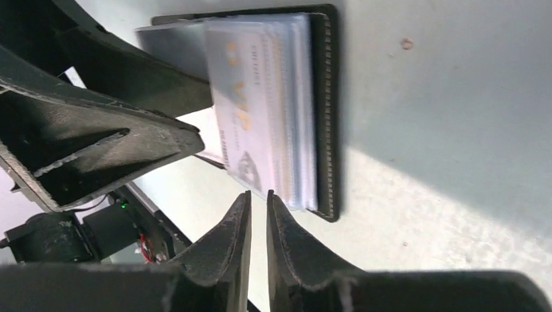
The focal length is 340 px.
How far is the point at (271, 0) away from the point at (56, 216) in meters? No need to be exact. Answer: 0.39 metres
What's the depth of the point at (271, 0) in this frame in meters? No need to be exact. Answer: 0.16 metres
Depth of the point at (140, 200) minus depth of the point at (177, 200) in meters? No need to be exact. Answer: 0.08 metres
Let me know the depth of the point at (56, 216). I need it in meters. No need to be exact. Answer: 0.40 metres
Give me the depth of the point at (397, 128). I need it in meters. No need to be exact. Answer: 0.14 metres
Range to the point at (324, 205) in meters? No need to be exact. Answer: 0.18 metres
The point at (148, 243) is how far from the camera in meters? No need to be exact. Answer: 0.46 metres
